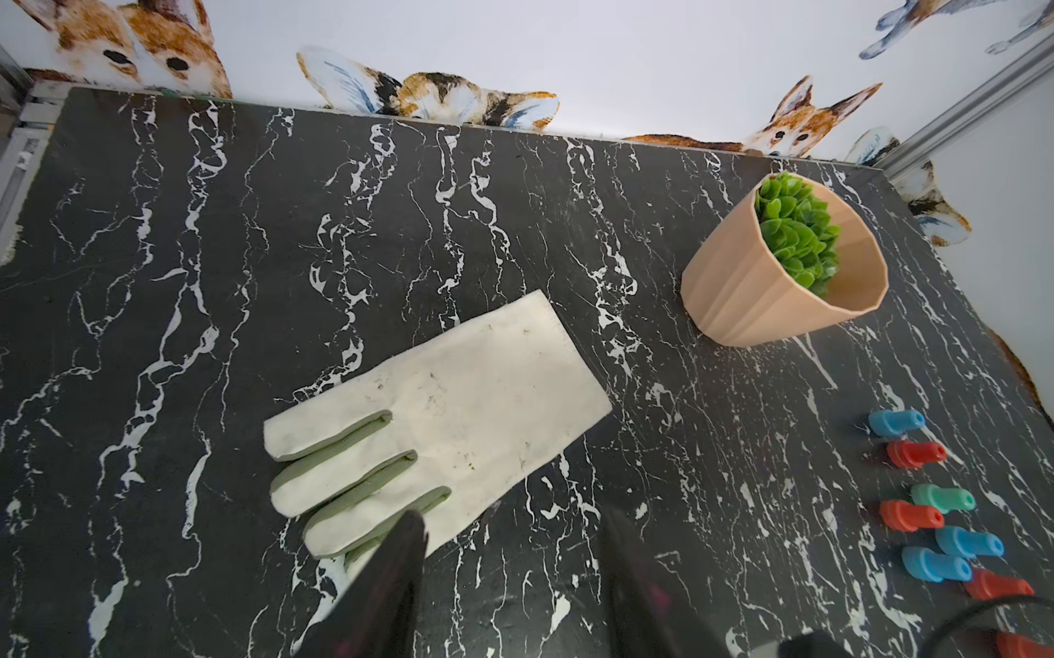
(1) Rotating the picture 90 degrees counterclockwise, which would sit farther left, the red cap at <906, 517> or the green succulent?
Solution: the green succulent
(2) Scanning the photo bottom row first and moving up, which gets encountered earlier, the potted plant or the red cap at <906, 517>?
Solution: the red cap
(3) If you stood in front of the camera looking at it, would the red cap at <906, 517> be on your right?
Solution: no
